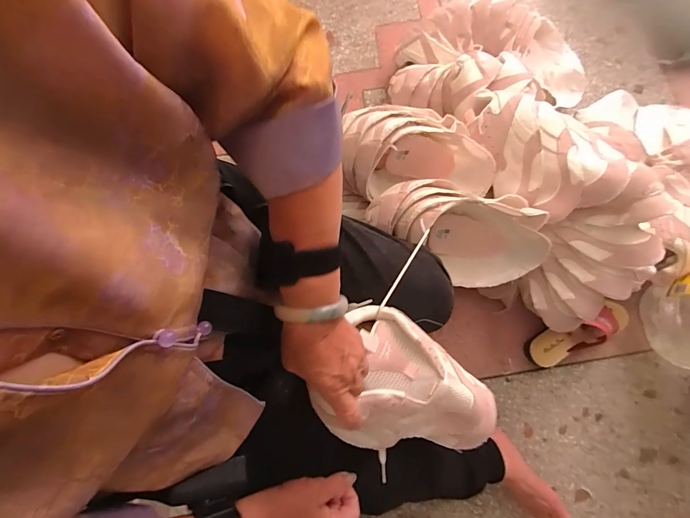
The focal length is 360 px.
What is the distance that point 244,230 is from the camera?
0.35 metres

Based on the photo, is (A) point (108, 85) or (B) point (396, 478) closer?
(A) point (108, 85)

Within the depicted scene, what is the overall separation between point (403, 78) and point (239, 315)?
680mm

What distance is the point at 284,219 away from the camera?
29.1 cm

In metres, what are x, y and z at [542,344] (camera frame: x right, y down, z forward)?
(0.409, 0.177, 0.755)

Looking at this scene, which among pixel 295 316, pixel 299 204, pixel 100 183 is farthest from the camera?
pixel 295 316

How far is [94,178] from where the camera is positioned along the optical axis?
0.630ft

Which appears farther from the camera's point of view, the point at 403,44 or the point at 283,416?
the point at 403,44

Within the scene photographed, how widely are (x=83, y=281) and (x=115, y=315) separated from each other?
0.03 m

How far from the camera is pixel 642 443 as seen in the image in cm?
75.3

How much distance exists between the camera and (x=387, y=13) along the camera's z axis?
3.117 feet

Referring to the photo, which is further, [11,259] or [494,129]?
[494,129]

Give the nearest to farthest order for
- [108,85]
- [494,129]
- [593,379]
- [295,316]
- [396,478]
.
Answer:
[108,85] → [295,316] → [396,478] → [494,129] → [593,379]

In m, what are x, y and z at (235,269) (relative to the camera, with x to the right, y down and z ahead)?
(-0.099, 0.009, 0.330)

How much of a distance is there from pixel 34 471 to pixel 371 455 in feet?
1.16

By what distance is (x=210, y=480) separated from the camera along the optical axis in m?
0.35

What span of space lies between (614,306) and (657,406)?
22.1 cm

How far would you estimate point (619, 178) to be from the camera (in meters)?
0.55

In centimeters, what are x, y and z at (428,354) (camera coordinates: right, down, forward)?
(9.6, 11.0, 41.9)

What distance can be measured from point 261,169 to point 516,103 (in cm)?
51.2

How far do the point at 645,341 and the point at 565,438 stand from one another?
28.6cm

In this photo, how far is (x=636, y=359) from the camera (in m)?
0.80

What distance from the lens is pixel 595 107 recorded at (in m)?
0.88
